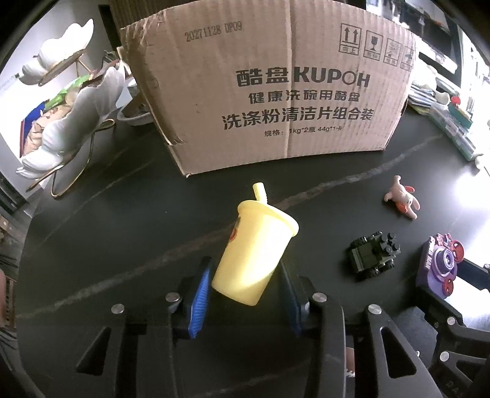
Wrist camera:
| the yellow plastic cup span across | 3.2 centimeters. |
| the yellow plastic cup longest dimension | 5.5 centimeters. |
